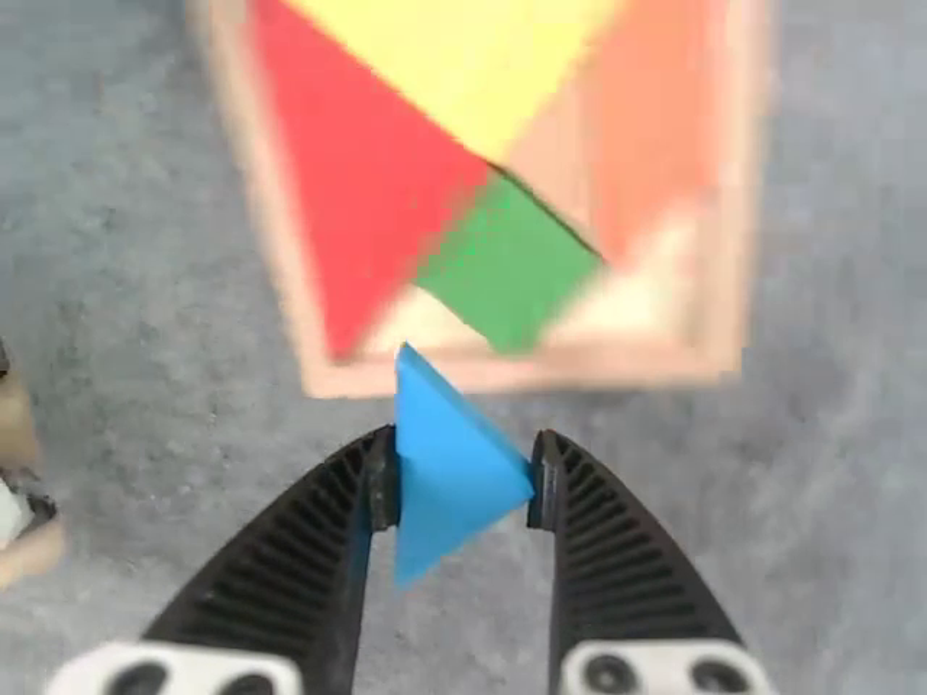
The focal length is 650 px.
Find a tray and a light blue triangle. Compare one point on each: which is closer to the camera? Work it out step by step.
Tray: at (506, 378), depth ≈ 18.3 cm
Light blue triangle: at (441, 500), depth ≈ 12.4 cm
Depths: 12.4 < 18.3
Closer: light blue triangle
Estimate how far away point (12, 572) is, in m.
0.225
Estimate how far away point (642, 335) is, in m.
0.185
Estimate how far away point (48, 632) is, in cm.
24.6
